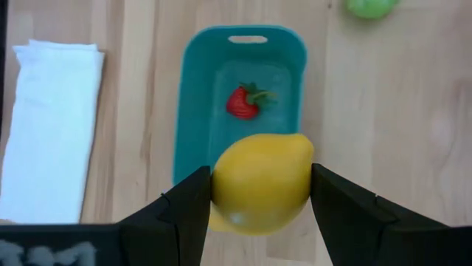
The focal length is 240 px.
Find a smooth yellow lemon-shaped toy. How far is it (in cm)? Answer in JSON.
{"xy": [262, 181], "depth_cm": 9.1}
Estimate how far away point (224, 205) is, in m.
0.096
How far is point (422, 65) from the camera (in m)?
0.218
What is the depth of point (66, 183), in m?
0.294
